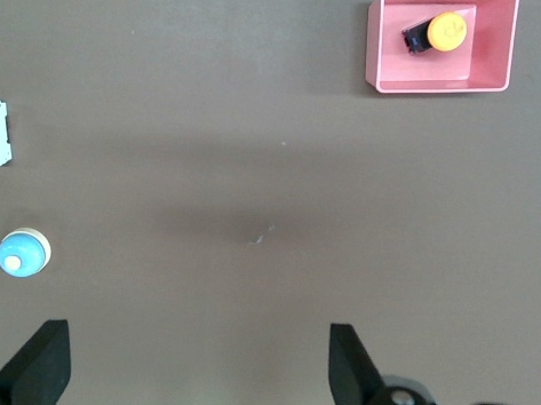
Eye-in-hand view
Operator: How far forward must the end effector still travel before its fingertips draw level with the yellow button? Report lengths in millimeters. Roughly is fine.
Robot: Estimated 311 millimetres.
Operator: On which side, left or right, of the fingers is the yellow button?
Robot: It's right for the yellow button.
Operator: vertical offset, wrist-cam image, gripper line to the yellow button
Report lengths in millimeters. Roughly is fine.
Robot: Around 174 millimetres up, I think.
